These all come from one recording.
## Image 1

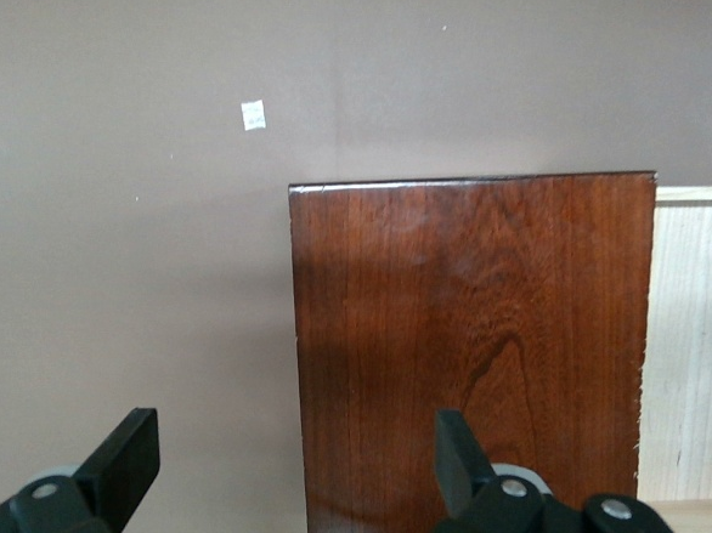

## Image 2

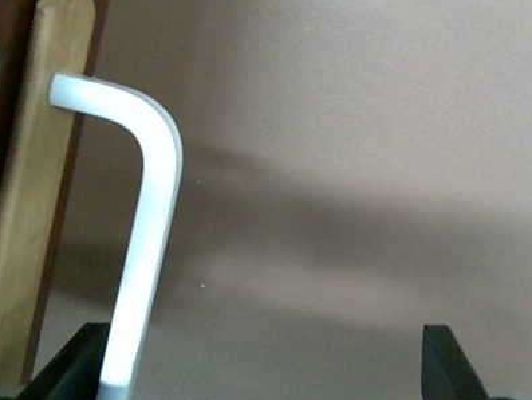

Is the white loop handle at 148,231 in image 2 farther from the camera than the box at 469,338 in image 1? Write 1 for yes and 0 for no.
0
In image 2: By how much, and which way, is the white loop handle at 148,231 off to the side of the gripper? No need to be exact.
26 mm to the left
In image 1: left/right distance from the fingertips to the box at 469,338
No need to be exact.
114 mm to the right
